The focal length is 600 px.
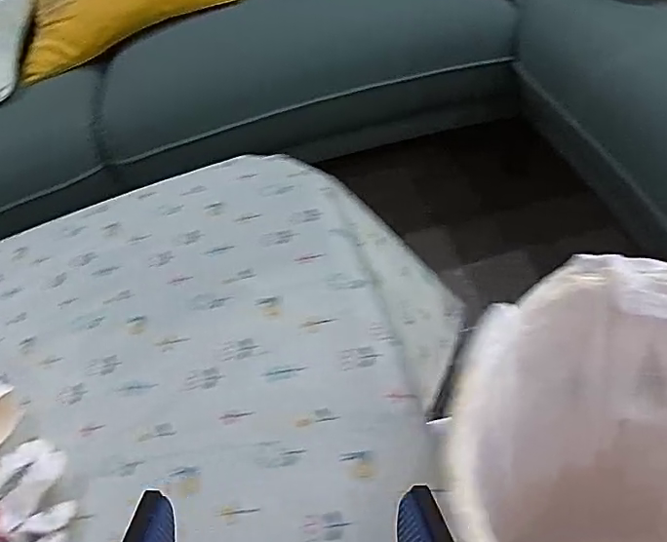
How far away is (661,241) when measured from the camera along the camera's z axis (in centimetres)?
64.0

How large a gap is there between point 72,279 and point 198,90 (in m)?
0.502

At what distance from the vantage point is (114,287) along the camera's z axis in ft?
1.478

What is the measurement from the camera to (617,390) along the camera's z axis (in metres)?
0.383

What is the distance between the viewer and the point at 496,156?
1244 mm

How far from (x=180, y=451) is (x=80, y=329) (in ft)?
0.492

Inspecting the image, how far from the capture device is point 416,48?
907mm

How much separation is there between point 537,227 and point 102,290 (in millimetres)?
847

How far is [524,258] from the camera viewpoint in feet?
3.372

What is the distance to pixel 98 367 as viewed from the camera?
0.389 m

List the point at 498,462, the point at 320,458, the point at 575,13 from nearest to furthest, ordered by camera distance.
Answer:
the point at 320,458
the point at 498,462
the point at 575,13

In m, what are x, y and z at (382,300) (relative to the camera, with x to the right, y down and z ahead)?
(0.033, 0.020, 0.404)

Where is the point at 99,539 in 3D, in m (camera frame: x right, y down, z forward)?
(-0.128, 0.146, 0.291)

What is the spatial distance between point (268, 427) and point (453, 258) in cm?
77.5

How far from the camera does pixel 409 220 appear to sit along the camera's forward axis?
114.4 centimetres

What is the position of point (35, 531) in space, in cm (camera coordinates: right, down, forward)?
(-16.9, 14.5, 29.0)

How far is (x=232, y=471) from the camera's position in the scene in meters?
0.314

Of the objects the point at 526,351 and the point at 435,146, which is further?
the point at 435,146

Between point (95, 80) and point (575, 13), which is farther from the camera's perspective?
point (95, 80)

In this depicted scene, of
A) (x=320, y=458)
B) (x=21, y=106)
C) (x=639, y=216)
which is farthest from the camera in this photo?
(x=21, y=106)

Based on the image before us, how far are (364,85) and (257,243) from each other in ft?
1.792

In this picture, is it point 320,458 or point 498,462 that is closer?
point 320,458

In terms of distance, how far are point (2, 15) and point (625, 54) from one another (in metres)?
1.144
